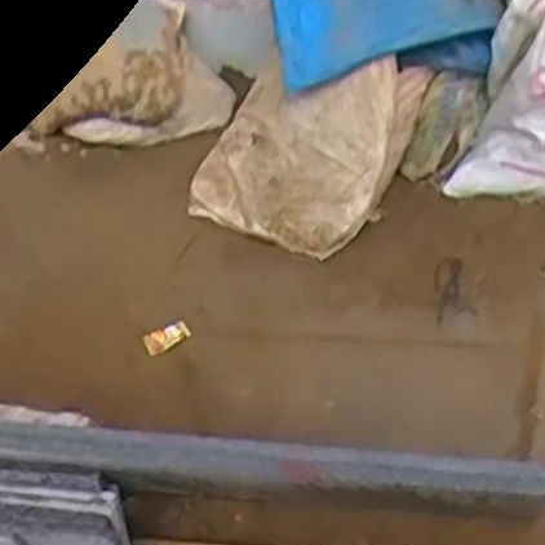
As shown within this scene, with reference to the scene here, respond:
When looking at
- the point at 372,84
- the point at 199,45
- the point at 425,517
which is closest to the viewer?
the point at 425,517

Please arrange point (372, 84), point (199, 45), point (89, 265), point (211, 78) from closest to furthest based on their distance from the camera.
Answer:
point (372, 84), point (89, 265), point (211, 78), point (199, 45)

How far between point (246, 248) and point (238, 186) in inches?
6.36

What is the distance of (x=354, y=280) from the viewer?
1.843 meters

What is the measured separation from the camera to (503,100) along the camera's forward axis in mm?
1851

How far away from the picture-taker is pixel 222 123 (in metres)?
2.274

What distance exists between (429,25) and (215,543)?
3.411ft

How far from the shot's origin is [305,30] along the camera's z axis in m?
1.844

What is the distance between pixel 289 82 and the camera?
190.8cm

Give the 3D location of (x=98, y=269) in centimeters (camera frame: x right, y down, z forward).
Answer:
(-37.1, -0.5, 203.3)

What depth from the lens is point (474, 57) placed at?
6.000ft

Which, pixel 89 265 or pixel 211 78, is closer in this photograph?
pixel 89 265

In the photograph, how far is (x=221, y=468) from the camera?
101.5cm

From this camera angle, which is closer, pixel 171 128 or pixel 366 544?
pixel 366 544

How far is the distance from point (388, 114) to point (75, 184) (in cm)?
79.4

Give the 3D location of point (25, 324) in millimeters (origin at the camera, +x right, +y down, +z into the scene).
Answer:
(-514, 111, 1977)

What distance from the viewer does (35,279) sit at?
6.707 feet

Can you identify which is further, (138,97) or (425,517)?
(138,97)

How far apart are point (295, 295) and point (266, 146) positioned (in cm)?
34.2

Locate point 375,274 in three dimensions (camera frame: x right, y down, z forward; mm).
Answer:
(205, 4, 1852)

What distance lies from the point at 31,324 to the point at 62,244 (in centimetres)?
21.5

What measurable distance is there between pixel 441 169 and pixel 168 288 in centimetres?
62.7

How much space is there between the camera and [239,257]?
1903mm
